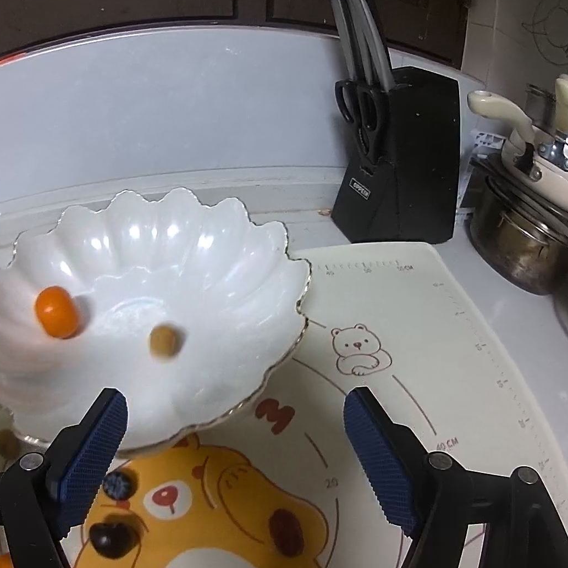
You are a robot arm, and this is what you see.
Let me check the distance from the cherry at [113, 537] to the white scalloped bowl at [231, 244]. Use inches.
10.6 in
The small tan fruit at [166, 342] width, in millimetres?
29 mm
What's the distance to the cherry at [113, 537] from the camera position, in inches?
6.0 in
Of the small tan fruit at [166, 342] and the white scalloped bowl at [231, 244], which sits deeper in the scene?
The white scalloped bowl
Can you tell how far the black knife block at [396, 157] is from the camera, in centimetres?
31.3 cm
